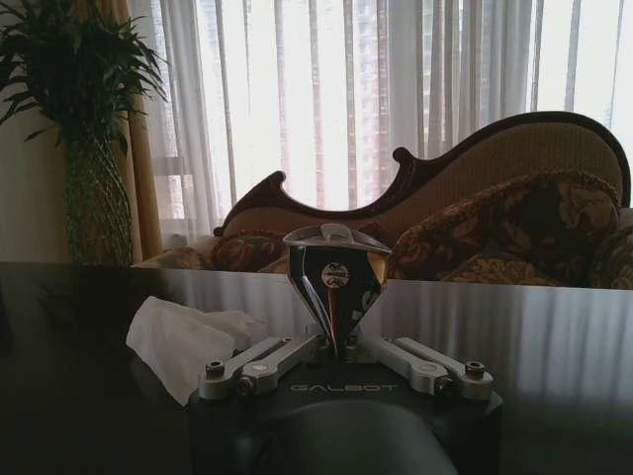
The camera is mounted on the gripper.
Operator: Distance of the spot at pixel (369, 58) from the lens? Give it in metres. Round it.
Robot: About 2.06m from the camera.
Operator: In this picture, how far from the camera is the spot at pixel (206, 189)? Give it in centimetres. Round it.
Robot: 249cm or so.
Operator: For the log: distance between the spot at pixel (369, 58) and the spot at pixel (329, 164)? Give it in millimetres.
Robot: 598mm
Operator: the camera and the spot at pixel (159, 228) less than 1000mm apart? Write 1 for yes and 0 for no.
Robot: 0
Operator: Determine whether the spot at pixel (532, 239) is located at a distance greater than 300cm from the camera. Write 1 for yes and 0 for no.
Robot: 0
